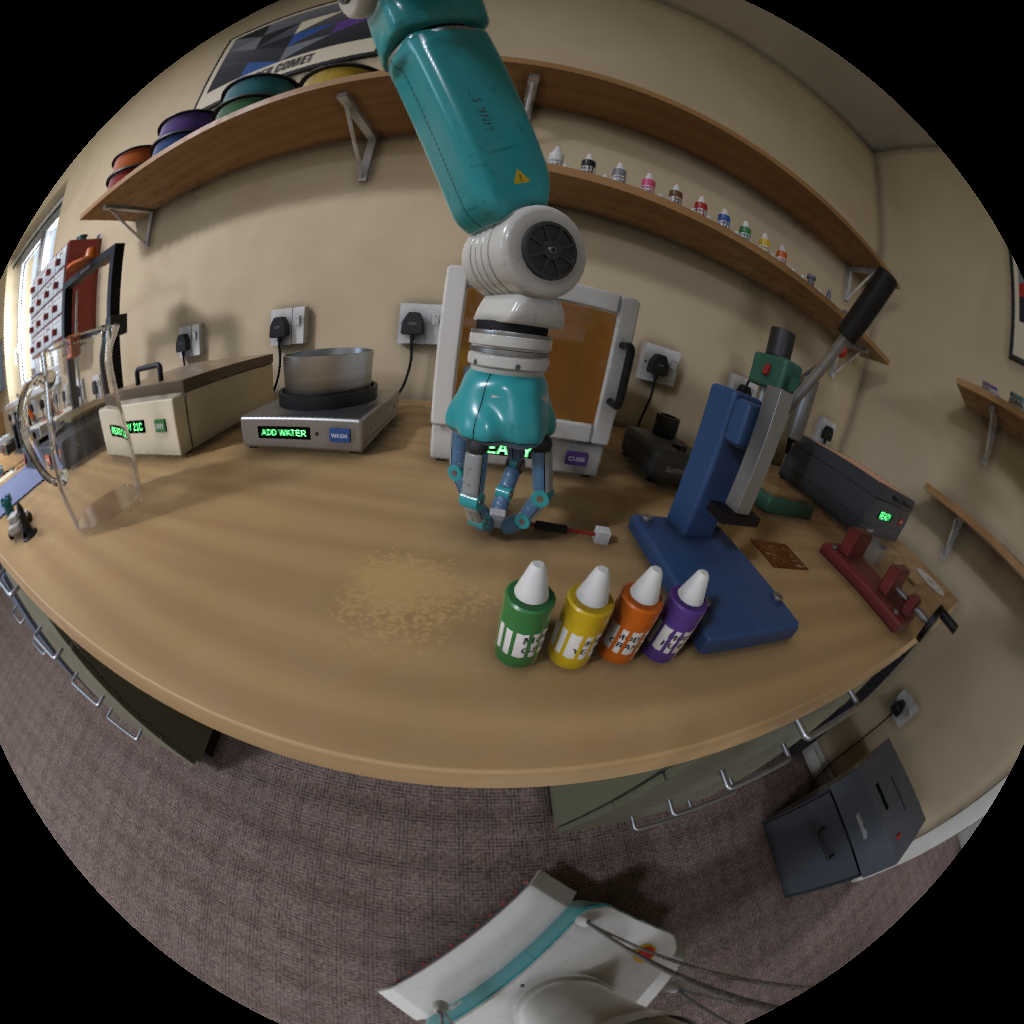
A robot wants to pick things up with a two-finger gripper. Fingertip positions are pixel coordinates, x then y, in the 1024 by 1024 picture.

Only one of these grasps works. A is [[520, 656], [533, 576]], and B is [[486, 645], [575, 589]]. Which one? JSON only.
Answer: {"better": "A", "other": "blocked"}

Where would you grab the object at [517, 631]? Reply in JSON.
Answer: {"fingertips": [[493, 595], [561, 623]]}

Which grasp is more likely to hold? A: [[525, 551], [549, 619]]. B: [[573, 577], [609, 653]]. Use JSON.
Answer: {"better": "B", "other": "slips"}

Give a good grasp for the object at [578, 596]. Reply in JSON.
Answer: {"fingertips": [[564, 570], [593, 666]]}

